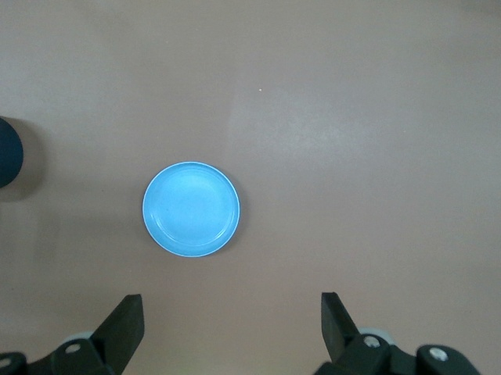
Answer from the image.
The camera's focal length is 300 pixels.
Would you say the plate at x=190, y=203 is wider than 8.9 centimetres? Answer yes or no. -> yes
